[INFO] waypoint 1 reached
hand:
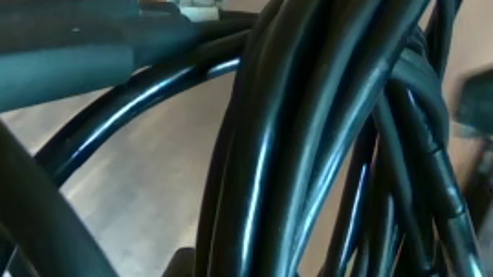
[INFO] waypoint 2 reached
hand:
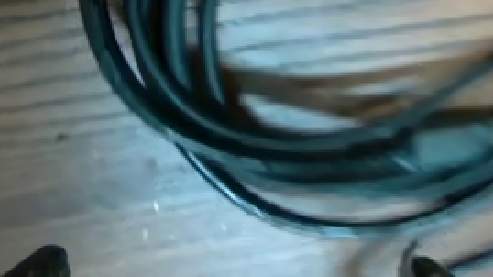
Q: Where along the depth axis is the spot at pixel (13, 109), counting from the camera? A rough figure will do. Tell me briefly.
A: 13 cm from the camera.
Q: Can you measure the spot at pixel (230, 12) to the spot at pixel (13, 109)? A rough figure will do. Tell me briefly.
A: approx 5 cm
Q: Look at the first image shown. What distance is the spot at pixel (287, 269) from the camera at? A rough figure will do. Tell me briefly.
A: 8 cm.
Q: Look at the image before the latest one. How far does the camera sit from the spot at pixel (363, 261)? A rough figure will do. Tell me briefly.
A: Around 14 cm.
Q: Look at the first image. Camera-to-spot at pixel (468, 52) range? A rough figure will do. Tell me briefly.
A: It's roughly 45 cm from the lens.
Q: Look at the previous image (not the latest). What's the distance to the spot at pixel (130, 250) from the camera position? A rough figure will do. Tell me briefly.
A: About 23 cm from the camera.
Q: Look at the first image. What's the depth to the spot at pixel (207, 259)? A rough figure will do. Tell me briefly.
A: It's about 8 cm away.
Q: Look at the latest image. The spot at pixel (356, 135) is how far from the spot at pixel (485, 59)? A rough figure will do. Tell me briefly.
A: Approximately 3 cm.
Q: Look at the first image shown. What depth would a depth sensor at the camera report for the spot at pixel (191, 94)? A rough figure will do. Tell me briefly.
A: Estimated at 24 cm.
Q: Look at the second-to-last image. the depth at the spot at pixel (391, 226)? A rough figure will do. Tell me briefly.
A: 14 cm or so.
